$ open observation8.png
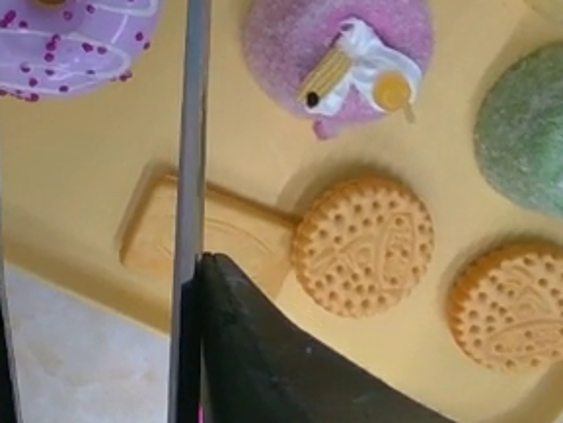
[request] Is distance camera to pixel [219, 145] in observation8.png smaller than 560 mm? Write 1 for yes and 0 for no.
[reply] 1
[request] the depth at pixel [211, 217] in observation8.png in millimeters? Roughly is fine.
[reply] about 283 mm
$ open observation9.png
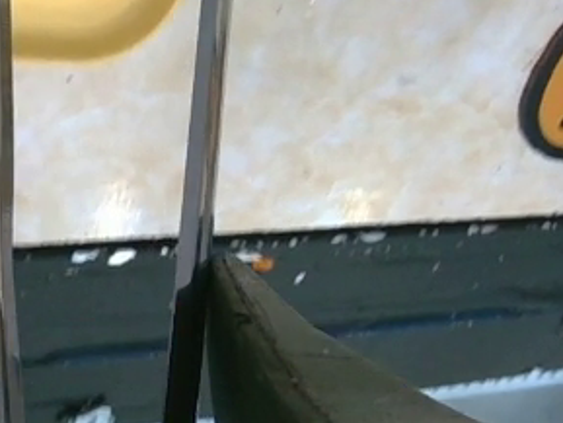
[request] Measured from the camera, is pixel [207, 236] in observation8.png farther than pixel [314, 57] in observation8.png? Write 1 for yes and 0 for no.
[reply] 1
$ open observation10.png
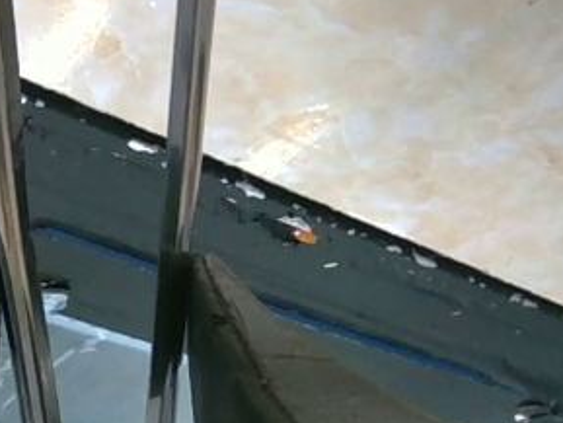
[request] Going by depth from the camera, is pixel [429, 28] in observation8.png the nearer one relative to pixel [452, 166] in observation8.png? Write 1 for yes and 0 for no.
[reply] 1
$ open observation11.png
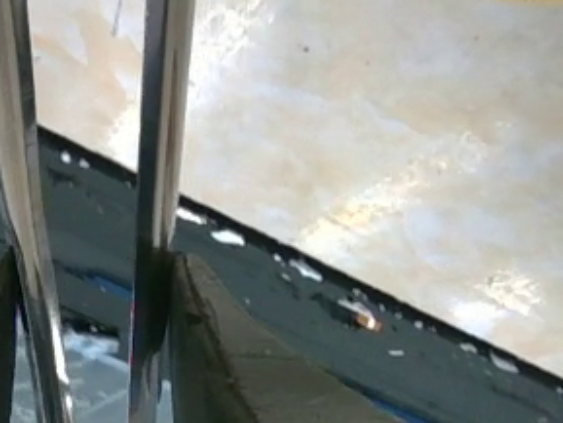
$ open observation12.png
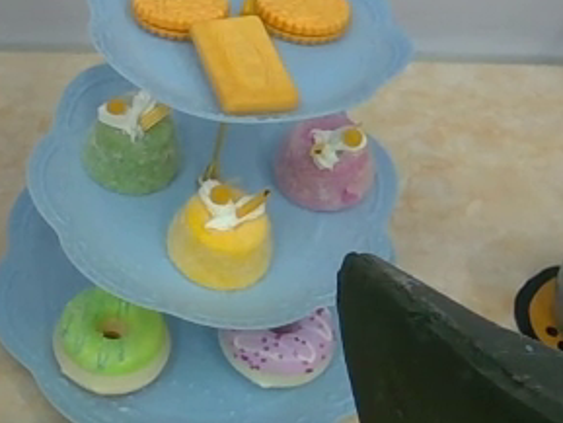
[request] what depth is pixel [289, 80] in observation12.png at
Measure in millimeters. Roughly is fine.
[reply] about 376 mm
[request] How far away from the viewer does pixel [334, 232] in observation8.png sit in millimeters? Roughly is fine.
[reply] about 283 mm
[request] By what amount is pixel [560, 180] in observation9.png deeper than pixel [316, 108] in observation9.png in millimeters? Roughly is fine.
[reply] about 96 mm
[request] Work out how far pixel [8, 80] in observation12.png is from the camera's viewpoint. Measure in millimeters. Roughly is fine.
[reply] about 666 mm
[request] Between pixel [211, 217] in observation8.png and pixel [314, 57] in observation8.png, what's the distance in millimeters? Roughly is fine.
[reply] about 68 mm
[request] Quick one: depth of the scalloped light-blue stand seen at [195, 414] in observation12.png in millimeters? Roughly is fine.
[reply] about 492 mm
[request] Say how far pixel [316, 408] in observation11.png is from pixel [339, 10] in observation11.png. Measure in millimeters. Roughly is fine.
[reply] about 143 mm
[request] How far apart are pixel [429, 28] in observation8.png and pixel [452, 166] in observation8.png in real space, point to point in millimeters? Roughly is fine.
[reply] about 62 mm
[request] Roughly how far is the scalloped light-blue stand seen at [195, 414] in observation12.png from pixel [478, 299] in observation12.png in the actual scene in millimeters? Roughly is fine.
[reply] about 211 mm
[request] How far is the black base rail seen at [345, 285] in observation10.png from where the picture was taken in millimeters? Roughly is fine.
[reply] about 387 mm
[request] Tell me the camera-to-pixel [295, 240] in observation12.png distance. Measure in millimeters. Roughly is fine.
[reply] about 469 mm
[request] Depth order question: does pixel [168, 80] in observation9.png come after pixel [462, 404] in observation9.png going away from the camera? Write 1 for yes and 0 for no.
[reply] 0
